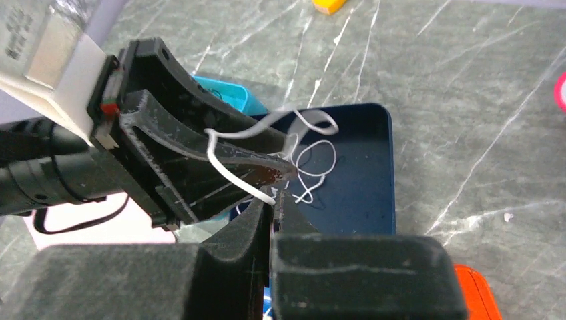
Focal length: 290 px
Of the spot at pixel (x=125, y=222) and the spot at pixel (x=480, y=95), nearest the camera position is the spot at pixel (x=480, y=95).
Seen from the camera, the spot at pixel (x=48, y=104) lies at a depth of 118 millimeters.
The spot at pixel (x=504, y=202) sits 300 millimeters from the camera.
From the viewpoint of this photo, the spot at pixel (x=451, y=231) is 309 millimeters away.
